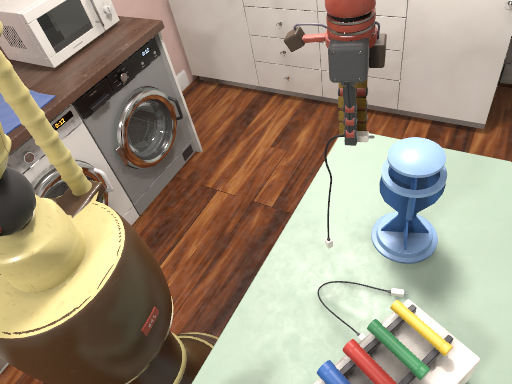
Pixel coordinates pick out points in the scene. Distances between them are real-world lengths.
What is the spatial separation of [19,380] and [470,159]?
209.1cm

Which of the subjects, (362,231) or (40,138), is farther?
(362,231)

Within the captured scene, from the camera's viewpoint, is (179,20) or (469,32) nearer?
(469,32)

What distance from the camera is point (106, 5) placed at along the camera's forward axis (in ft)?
6.67

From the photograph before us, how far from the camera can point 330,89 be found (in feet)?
8.90

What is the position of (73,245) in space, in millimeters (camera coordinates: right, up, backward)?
(-356, -104, -801)

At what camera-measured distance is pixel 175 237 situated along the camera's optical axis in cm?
230.0

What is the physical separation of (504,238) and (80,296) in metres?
1.02

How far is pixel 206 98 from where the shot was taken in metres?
3.18

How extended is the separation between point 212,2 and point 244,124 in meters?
0.81

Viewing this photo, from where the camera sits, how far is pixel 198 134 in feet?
9.50

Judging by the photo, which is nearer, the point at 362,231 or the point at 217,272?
the point at 362,231

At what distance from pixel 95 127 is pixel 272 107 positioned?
135.2 cm

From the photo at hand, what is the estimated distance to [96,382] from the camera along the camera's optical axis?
0.90 metres

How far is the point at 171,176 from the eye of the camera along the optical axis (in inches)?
102.18

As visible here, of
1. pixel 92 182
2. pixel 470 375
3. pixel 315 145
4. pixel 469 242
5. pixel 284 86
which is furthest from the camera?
pixel 284 86

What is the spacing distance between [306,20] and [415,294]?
191.5 centimetres

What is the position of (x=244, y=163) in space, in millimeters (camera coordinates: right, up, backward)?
(-73, 181, -2611)

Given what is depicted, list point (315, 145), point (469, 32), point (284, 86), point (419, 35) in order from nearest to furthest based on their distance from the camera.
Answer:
point (469, 32) → point (419, 35) → point (315, 145) → point (284, 86)

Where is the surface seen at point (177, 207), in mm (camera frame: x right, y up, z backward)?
(-469, -93, -2453)

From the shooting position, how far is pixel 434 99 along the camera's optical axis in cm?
239.5

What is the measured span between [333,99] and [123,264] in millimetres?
2309

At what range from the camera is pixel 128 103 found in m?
2.09
